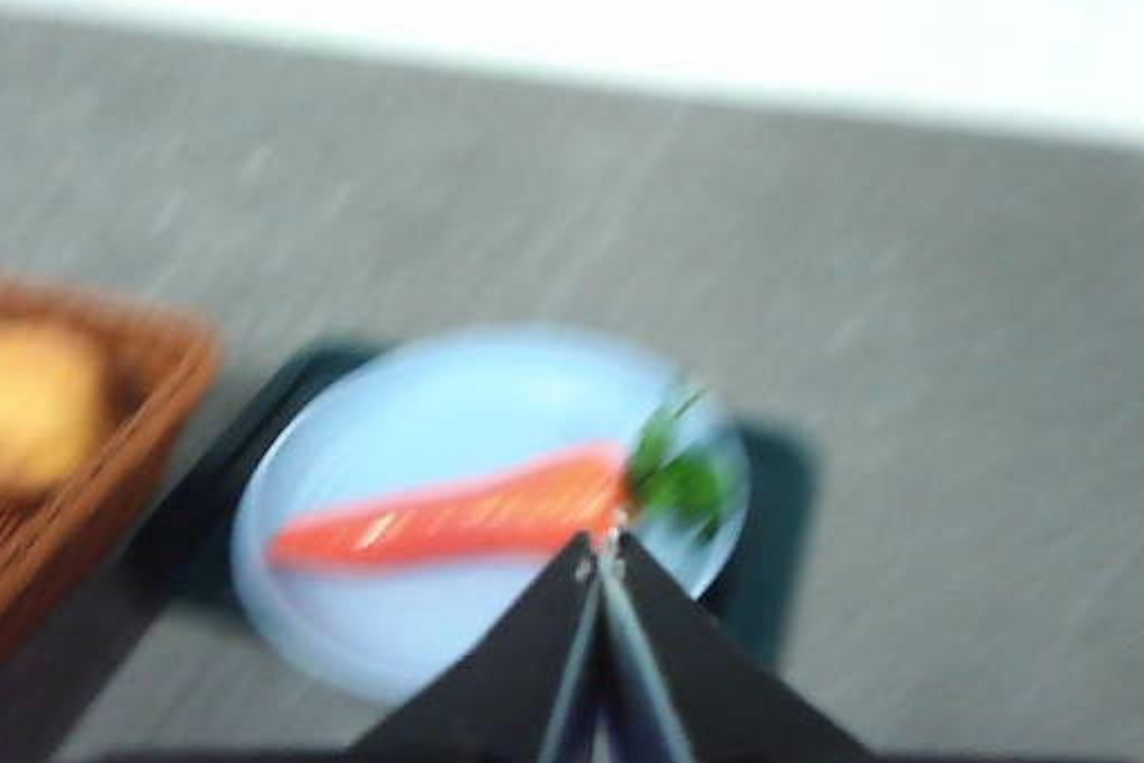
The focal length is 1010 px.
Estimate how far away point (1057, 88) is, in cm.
70.3
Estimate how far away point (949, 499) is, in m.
0.45
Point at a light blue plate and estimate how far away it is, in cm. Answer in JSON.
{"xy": [476, 400], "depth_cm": 47.4}
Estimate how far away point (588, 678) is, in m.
0.11
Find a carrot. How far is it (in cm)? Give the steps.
Location: (526, 510)
Endpoints: (293, 567), (623, 484)
Size in pixels = √((623 − 293)² + (567 − 484)²) = 340 px
Real size ≈ 13.2 cm
Distance from the camera = focal length × real size ÷ size in pixels = 1010 × 13.2 ÷ 340 = 39.2 cm
